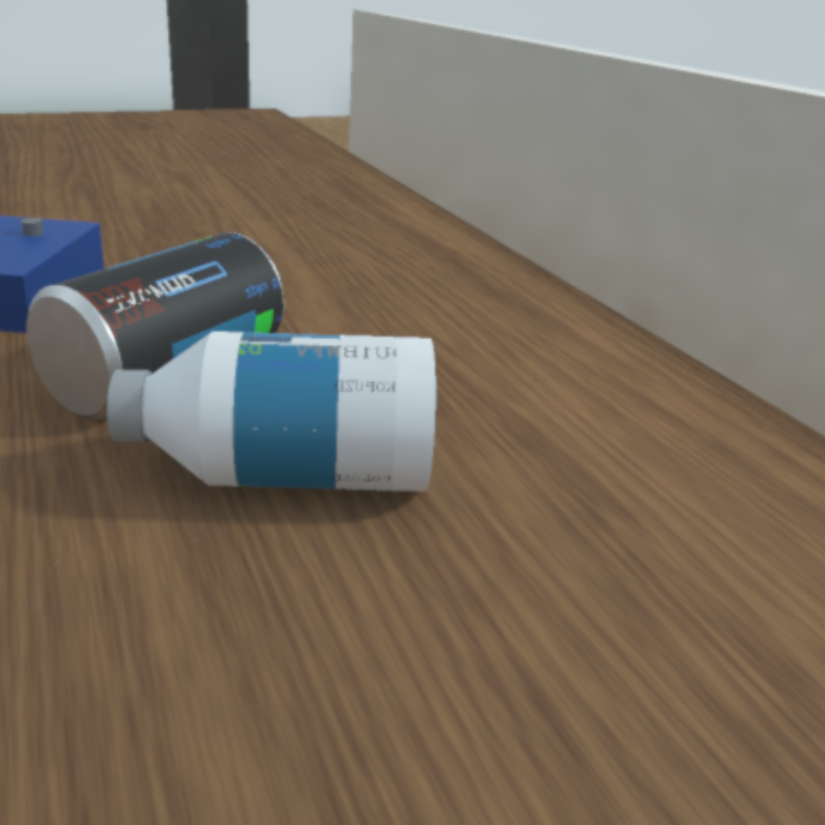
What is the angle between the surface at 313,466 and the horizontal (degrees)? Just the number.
75
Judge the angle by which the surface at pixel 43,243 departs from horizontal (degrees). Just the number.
2
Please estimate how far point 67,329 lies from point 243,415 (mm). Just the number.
113
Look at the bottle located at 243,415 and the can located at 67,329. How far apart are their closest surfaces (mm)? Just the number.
15
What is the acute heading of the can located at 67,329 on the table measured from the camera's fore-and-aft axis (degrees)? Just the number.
30
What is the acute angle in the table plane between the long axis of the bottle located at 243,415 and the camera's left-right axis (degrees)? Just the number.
3
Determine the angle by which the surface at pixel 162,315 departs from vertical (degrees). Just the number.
32
